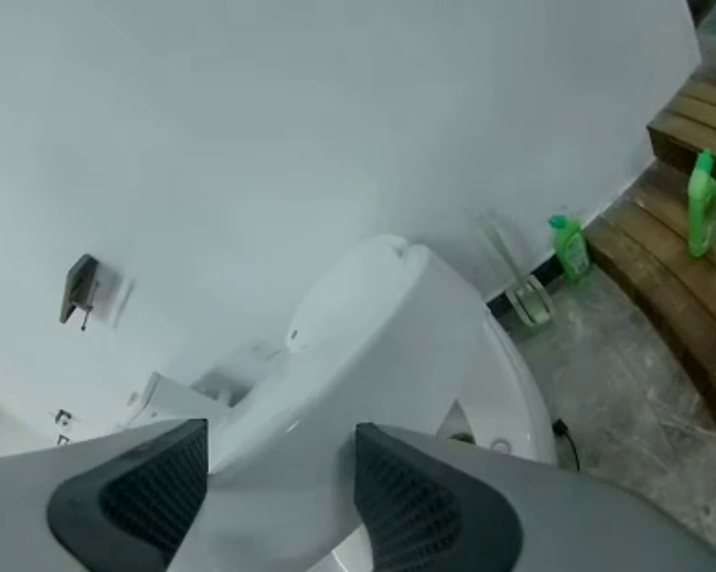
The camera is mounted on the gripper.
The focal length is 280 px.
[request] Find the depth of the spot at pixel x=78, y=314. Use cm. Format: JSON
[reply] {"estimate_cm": 69.5}
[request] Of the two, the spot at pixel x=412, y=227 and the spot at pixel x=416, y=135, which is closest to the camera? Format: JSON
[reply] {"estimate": "spot at pixel x=416, y=135"}
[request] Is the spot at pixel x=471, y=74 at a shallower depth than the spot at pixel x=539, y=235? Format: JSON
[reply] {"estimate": true}
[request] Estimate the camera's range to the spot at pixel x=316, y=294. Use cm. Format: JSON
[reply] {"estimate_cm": 66.2}
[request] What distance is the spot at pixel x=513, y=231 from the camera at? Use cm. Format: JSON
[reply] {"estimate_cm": 68.8}
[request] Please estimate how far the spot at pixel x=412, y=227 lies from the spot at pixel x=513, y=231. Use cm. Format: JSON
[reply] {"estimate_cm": 26.9}
